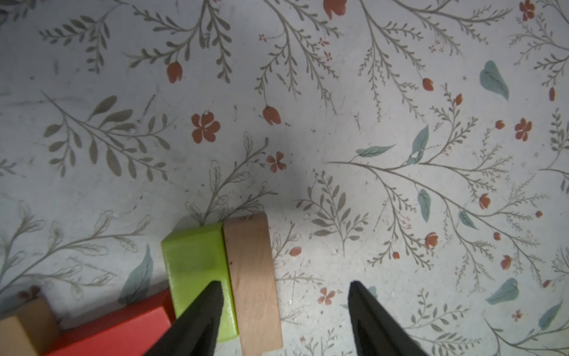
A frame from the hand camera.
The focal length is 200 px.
Q1. How much farther forward along the tool axis is the green block located at <192, 249> than the fingertips, in centimetres?
A1. 1.6 cm

Q2. How much left-right adjustment before the fingers are lined up with the green block located at <192, 249>, in centimetres?
A2. Left 4.8 cm

Q3. How much up-down offset separates the green block located at <192, 249> from the TCP's approach line in the tool frame, in centimetres?
A3. Up 0.9 cm

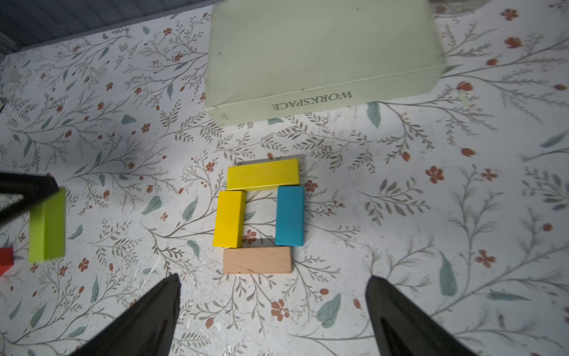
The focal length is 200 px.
Q4. How much farther forward along the tool axis is the green block located at <48, 213> than the fingertips, in centimetres?
A4. 7.1 cm

Q5. How much left-right adjustment before the fingers are lined up with the blue block located at <289, 236>, in centimetres?
A5. Right 1.3 cm

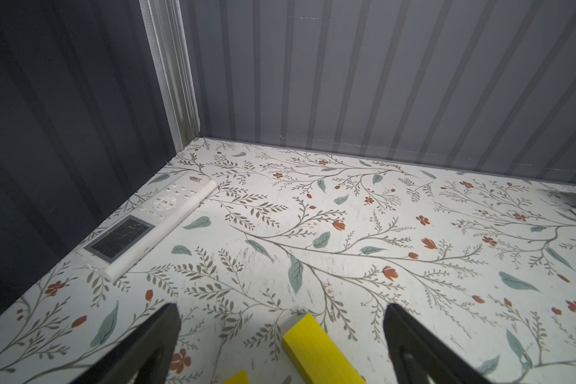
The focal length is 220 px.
Q6. How much farther forward along the tool axis is the yellow block located at <322, 364> than the fingertips, in centimetres?
A6. 2.1 cm

Q7. How much left-right adjustment before the fingers are lined up with the white remote located at <124, 243>, in centimetres?
A7. Left 15.5 cm

